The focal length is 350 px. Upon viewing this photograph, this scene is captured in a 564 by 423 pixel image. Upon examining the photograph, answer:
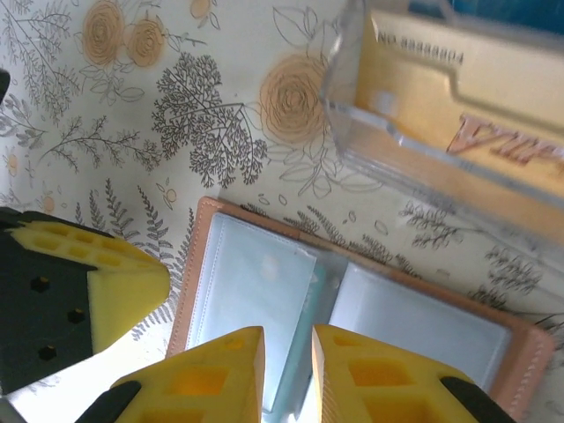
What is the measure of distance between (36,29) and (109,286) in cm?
22.9

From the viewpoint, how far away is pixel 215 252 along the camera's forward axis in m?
0.174

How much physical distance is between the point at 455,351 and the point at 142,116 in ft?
0.653

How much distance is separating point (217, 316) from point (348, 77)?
0.129 meters

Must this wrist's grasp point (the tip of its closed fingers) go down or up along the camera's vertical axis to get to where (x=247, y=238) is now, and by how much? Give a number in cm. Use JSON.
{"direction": "up", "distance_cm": 2.3}

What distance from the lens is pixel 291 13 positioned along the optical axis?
0.511 feet

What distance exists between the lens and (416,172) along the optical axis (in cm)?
13.2

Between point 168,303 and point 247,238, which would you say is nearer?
point 247,238

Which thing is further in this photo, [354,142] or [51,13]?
[51,13]

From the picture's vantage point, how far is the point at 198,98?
0.183 metres

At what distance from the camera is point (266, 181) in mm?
168

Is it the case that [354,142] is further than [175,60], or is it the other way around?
[175,60]

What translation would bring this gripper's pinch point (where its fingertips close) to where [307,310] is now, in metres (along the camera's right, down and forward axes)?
(0.009, 0.008, 0.057)

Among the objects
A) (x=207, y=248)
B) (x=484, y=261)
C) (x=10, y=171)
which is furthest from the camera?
(x=10, y=171)

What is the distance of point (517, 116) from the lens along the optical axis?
91 mm

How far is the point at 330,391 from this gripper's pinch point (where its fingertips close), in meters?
0.030

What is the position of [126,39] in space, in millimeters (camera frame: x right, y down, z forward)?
(-96, -104, 206)

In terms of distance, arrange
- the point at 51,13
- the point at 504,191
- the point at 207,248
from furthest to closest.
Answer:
the point at 51,13
the point at 207,248
the point at 504,191

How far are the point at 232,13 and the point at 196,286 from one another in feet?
0.463

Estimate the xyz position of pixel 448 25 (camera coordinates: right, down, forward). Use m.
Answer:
(0.042, -0.047, 0.086)

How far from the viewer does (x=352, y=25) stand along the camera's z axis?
0.097 m

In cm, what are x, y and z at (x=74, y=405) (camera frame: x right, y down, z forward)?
(-16.0, 14.9, 26.0)

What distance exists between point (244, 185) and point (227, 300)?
58 millimetres

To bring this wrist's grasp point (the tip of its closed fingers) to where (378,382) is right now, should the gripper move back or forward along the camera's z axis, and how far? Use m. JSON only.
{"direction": "back", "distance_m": 0.021}

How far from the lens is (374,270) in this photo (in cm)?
14.3

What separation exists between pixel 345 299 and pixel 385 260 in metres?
0.024

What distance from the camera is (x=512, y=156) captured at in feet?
0.327
